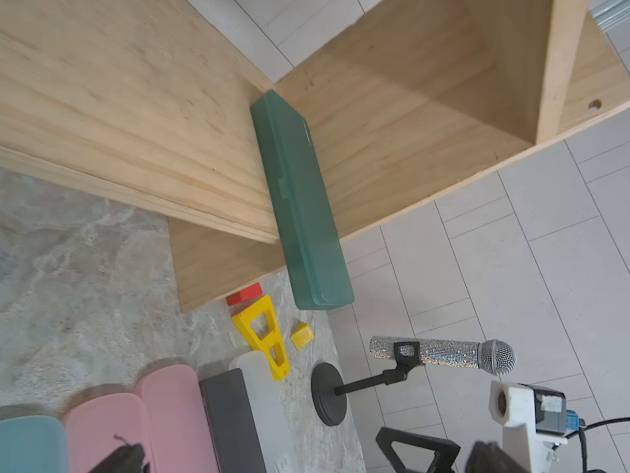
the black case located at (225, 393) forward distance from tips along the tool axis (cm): 25.7
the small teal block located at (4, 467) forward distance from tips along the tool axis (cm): 10.3
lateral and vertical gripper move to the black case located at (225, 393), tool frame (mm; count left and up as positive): [106, -250]
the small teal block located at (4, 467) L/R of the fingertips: left
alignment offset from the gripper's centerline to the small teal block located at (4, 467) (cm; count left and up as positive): [22.7, -15.7]
